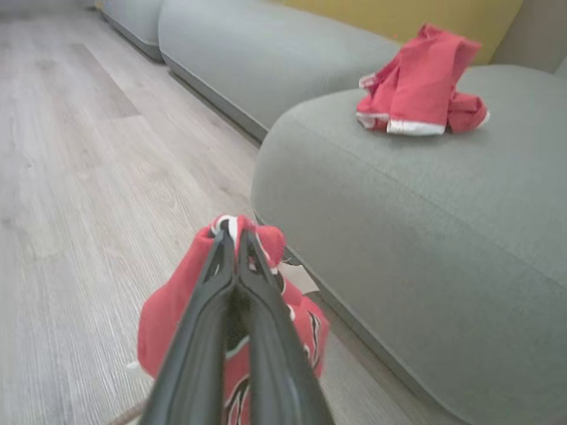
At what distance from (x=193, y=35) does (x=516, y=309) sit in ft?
4.389

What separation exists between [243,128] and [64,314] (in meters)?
0.891

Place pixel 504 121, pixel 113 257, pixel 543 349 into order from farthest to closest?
pixel 113 257 > pixel 504 121 > pixel 543 349

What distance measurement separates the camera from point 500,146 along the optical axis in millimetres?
459

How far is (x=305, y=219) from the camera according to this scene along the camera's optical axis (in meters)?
0.519

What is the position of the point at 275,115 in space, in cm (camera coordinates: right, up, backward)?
(-2.7, 30.1, -88.5)

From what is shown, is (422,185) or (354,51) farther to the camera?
(354,51)

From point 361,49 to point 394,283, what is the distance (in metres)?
0.773

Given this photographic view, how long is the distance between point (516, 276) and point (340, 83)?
1.973 ft

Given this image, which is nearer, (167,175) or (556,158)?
(556,158)

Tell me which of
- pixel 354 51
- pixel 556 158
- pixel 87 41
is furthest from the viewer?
pixel 87 41

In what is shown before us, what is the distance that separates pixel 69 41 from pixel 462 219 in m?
2.452

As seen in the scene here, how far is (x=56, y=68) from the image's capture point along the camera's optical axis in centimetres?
135.4

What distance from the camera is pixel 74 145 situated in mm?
896

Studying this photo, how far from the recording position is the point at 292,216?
1.778 ft

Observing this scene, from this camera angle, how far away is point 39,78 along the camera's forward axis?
1.237 meters

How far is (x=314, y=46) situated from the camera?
840mm

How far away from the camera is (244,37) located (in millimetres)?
945

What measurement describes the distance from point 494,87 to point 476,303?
607 millimetres

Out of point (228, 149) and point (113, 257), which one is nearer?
point (113, 257)

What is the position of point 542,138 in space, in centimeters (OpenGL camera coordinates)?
(42.2, 12.2, -50.8)

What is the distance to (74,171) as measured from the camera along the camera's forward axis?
79.9 cm

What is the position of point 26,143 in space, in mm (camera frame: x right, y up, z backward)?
(-876, 235, -852)
